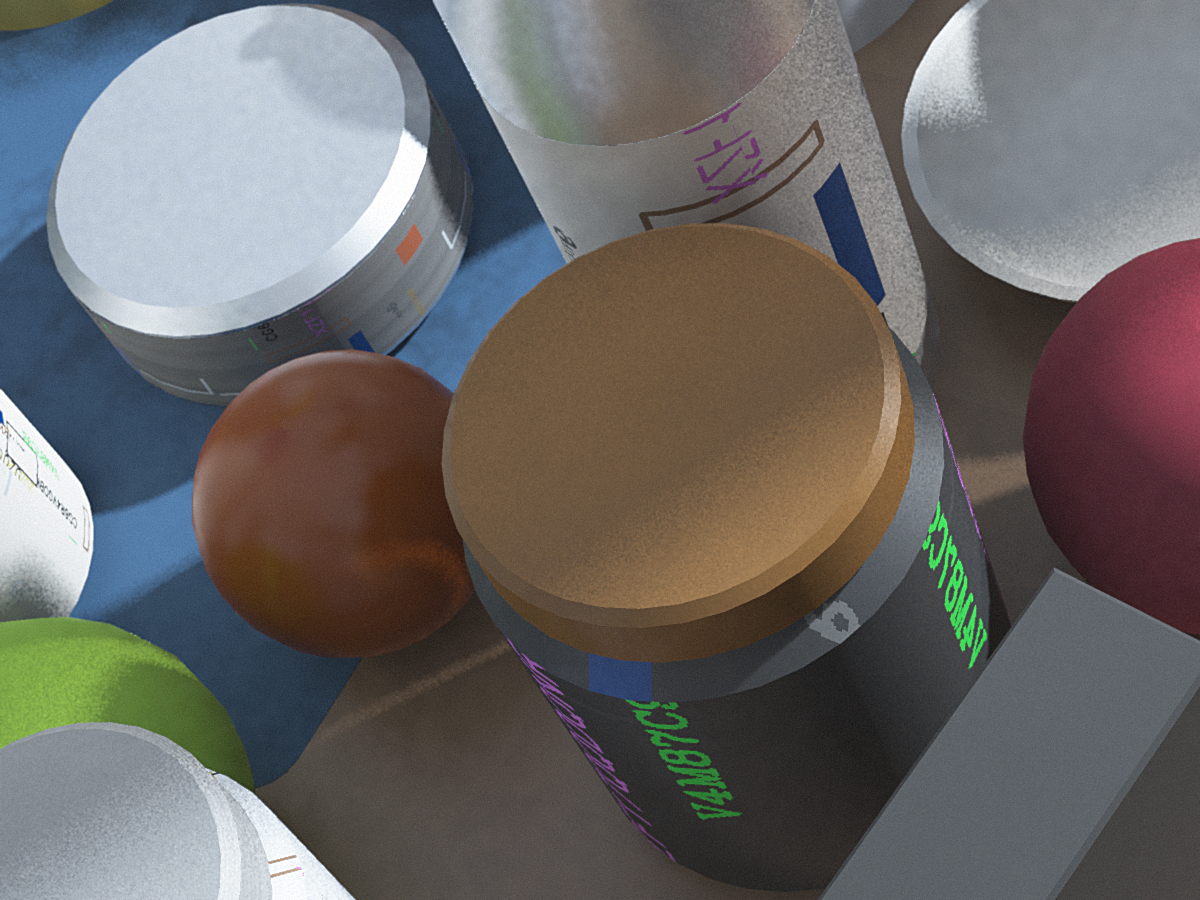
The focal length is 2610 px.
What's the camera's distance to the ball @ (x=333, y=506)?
46cm from the camera.
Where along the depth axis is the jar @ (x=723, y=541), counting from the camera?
I'd estimate 37cm.
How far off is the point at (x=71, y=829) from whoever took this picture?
Its depth is about 36cm.
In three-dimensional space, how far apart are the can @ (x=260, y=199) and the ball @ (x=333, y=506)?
They're about 9cm apart.
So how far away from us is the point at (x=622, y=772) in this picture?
42cm or so.
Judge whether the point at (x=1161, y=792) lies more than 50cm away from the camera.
no
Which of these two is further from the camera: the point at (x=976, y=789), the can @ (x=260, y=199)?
The can @ (x=260, y=199) is deeper.
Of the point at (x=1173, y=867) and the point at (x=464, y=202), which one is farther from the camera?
It's the point at (x=464, y=202).
